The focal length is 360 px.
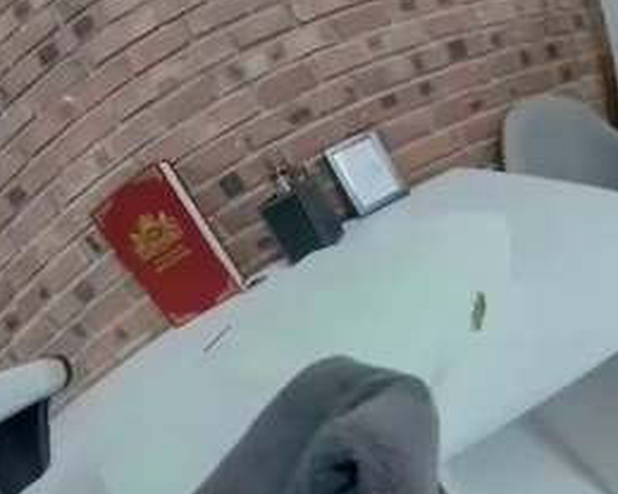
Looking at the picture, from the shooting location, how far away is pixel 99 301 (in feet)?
2.469

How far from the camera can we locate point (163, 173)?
648 millimetres

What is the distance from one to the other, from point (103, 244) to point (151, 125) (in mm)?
245

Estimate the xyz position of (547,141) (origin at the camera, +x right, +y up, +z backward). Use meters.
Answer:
(0.532, 0.282, -0.754)

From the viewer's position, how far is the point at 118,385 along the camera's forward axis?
658 mm

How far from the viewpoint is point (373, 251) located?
535 millimetres

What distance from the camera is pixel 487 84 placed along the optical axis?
0.776 metres

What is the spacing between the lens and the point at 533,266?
306 millimetres

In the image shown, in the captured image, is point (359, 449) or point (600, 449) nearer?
point (359, 449)

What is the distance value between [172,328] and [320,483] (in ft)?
2.477

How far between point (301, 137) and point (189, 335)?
0.434 metres

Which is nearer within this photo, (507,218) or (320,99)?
(507,218)

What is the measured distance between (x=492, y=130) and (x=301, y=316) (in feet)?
2.176

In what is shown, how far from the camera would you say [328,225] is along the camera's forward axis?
63.6cm

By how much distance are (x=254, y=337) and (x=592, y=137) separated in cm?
90.3

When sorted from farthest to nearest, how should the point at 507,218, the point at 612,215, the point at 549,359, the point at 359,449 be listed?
1. the point at 507,218
2. the point at 612,215
3. the point at 549,359
4. the point at 359,449

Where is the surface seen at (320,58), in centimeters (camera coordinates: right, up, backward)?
(1.2, 37.1, -72.6)

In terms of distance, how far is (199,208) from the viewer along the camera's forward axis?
751 mm

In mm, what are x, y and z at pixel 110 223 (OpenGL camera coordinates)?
(-365, 59, -680)

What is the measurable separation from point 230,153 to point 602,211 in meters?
0.634

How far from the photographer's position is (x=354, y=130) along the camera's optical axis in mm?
763

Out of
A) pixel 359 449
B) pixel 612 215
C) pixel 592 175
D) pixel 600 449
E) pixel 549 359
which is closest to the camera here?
pixel 359 449

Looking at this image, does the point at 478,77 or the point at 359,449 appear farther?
the point at 478,77
